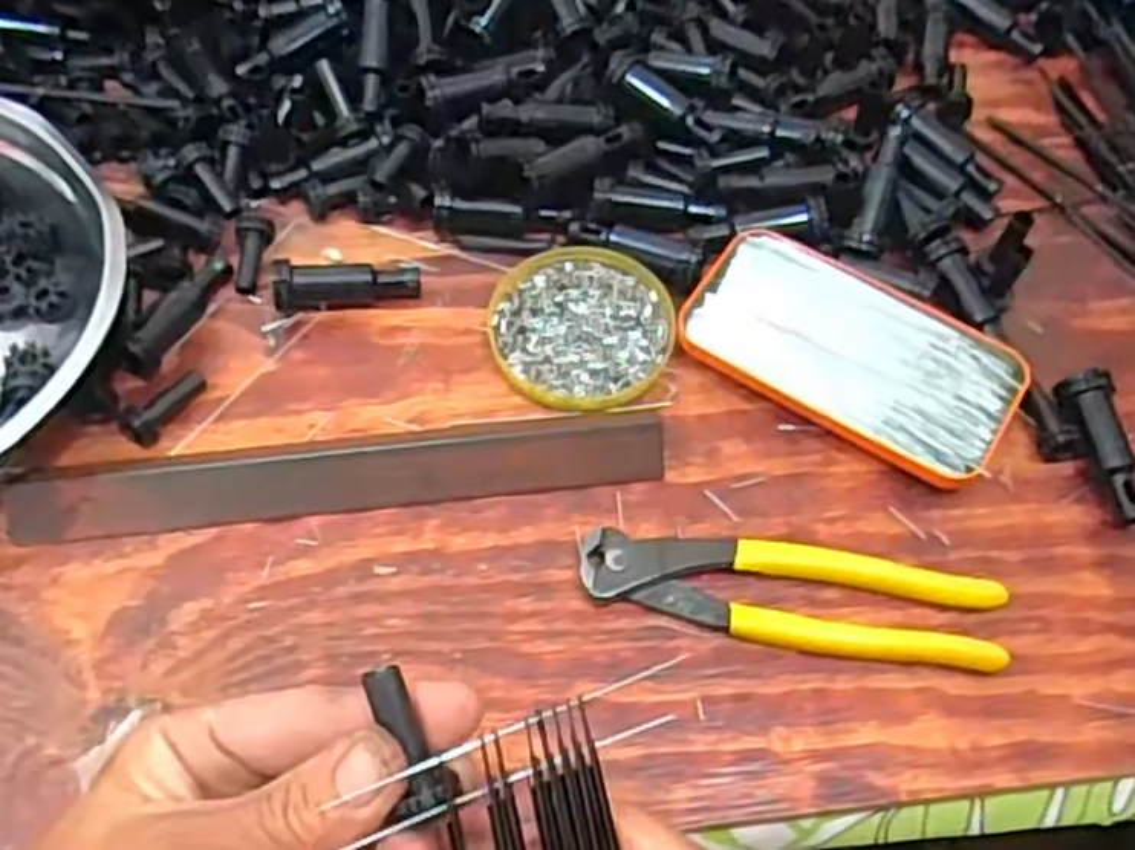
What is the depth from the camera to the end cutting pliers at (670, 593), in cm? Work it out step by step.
Edges: (578, 545), (1005, 604)
True span parallel to the image plane ≈ 17.1 cm
Span in the image = √((1005 - 578)² + (604 - 545)²) = 431 px
Focal length ≈ 1040 px
Depth = focal length × true span / span in the image = 1040 × 17.1 / 431 = 41.3 cm
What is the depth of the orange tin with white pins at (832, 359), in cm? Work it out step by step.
Edges: (704, 273), (1004, 432)
True span parallel to the image plane ≈ 15.2 cm
Span in the image = √((1004 - 704)² + (432 - 273)²) = 340 px
Depth = focal length × true span / span in the image = 1040 × 15.2 / 340 = 46.5 cm
